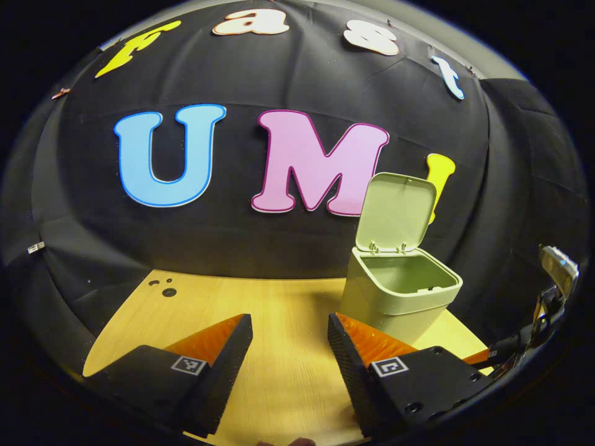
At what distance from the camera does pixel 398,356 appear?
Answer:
6.8cm
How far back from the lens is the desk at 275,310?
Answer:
52.8cm
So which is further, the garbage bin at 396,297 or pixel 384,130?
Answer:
Pixel 384,130
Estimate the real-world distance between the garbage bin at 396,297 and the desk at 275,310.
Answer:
39.5cm
